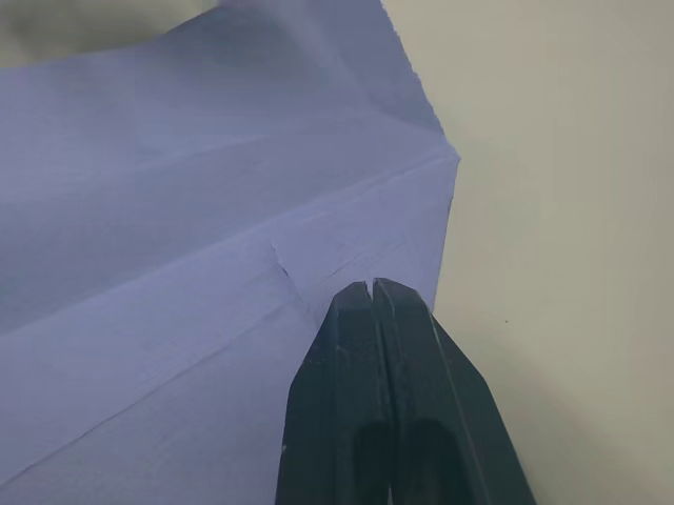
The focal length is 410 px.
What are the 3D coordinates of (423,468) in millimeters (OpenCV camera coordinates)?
(12, 31, 58)

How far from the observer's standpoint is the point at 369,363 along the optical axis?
6.6 cm

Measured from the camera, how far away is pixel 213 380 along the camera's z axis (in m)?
0.092

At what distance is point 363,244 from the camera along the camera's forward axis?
0.120m

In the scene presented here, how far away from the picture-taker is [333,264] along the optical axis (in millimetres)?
110

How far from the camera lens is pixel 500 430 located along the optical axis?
5.9 cm

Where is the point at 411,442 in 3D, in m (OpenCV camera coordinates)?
(0.010, 0.027, 0.058)

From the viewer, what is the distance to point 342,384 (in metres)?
0.062

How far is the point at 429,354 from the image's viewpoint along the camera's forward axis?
0.067m

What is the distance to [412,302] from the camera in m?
0.076

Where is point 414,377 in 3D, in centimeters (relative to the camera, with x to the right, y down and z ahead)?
(1.2, 1.9, 6.3)

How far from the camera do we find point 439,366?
0.065 metres
